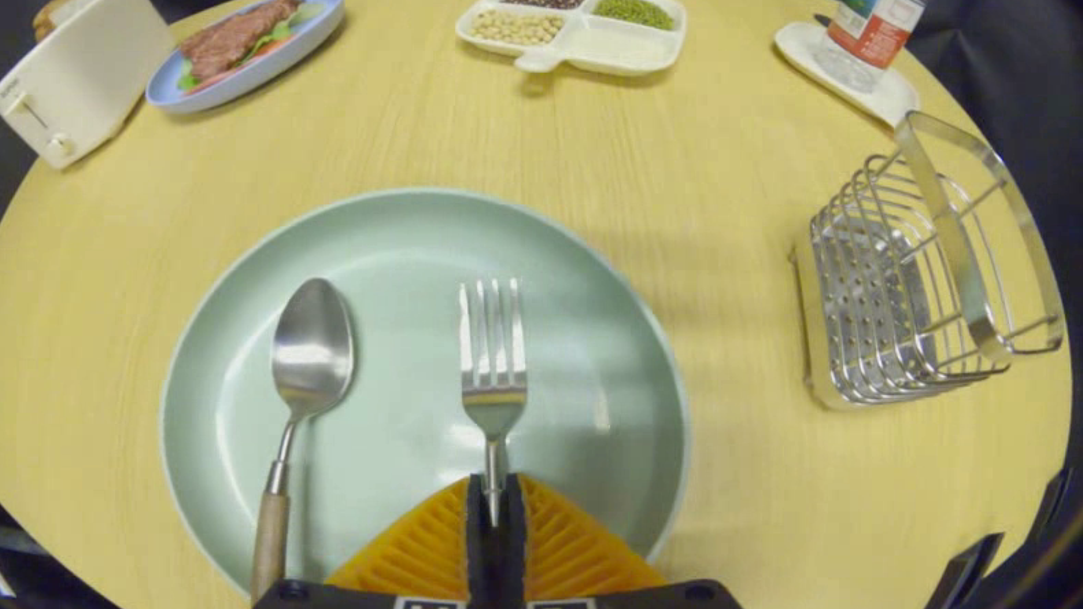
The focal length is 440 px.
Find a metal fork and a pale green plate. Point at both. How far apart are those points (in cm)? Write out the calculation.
Metal fork: pixel (492, 357), depth ≈ 16.2 cm
Pale green plate: pixel (581, 254), depth ≈ 16.1 cm
Gap in the image plane ≈ 5.5 cm
Depth gap = 16.2 - 16.1 = 0.1 cm
Distance = √(gap in the image plane² + depth gap²) = √(5.5² + 0.1²) = 5.5 cm
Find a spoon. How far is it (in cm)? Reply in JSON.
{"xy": [303, 377], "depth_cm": 15.5}
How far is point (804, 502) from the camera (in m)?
0.131
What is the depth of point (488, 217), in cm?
17.3
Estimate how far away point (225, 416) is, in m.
0.151
